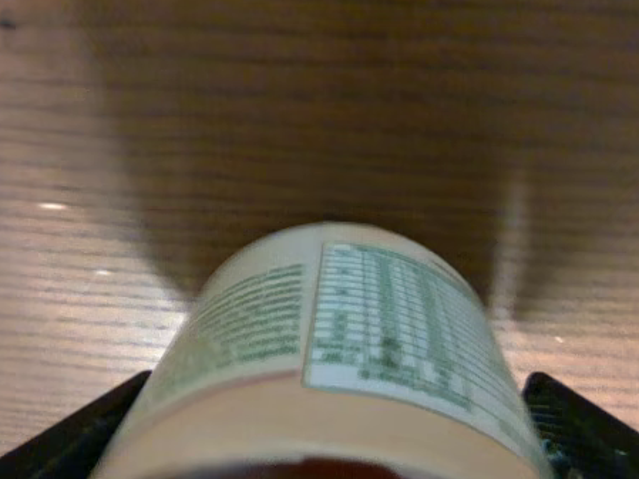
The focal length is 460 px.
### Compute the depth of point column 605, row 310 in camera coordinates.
Estimated at 10.3 centimetres.

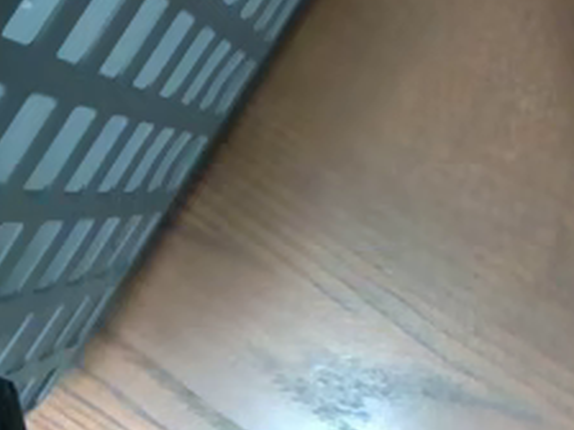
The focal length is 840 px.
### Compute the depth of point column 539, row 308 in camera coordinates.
Estimated at 35.5 centimetres.

